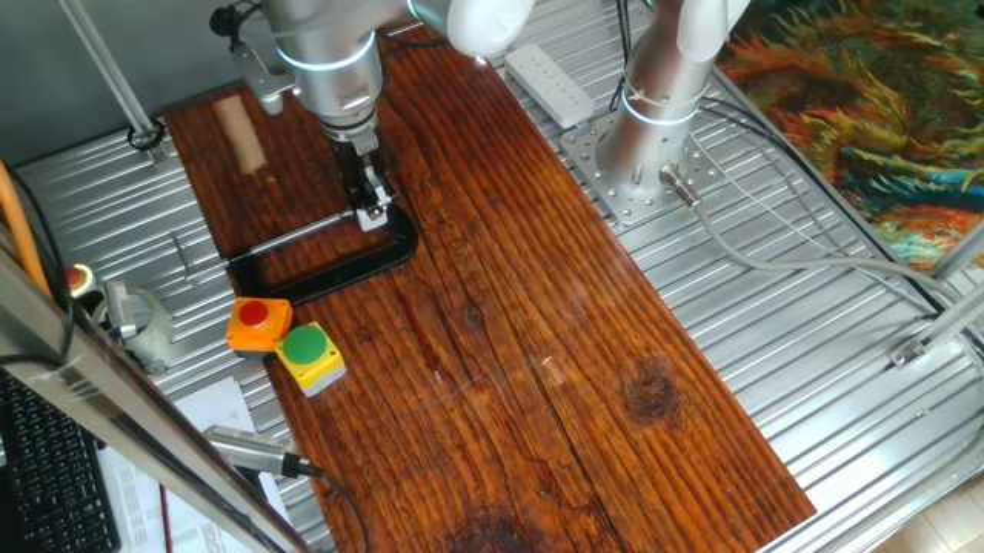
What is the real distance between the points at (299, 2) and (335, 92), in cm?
11.6
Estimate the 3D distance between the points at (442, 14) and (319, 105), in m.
0.185
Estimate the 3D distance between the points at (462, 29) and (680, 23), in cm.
41.5
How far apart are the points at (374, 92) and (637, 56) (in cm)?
45.9
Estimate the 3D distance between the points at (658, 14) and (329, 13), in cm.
50.0
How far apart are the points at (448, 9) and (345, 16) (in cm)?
10.3
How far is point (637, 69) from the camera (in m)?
1.061
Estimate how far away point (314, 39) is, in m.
0.676
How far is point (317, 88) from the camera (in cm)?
73.6
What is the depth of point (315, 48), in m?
0.687
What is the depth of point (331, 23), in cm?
66.8
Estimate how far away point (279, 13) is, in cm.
65.6
